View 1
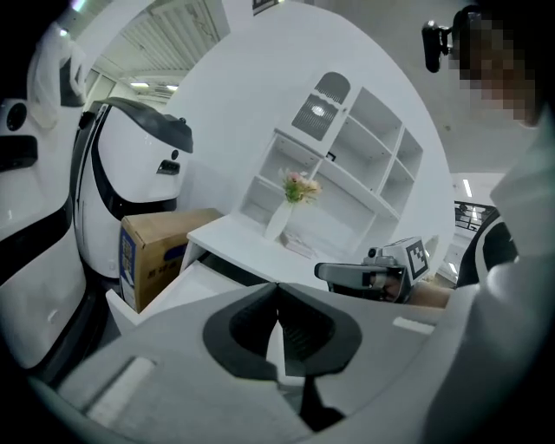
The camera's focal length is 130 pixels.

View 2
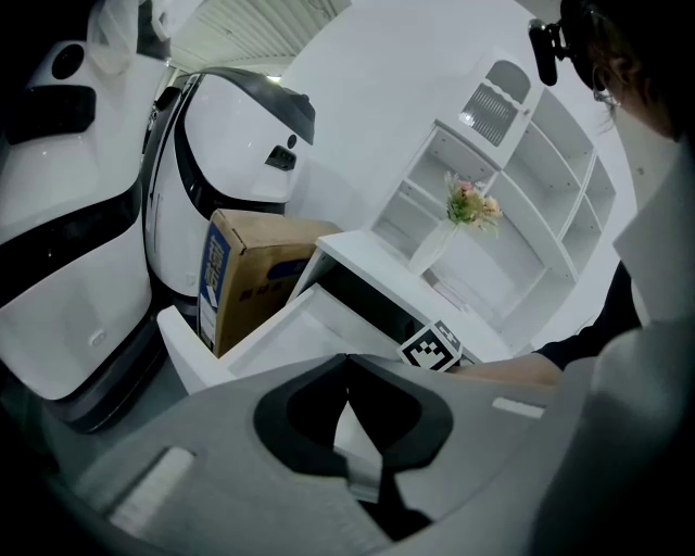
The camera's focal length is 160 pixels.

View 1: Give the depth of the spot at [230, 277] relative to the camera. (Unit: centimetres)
around 53.1 centimeters

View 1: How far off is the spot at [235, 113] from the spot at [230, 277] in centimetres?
around 116.3 centimeters

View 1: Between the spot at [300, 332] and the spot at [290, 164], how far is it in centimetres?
around 96.7 centimeters

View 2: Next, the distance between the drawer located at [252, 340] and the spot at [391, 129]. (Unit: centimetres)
around 109.0 centimeters

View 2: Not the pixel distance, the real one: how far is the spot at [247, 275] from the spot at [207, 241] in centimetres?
around 14.6 centimeters

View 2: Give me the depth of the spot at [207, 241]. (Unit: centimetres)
around 33.8 centimeters

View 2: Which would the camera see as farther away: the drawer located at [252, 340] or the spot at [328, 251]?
the spot at [328, 251]

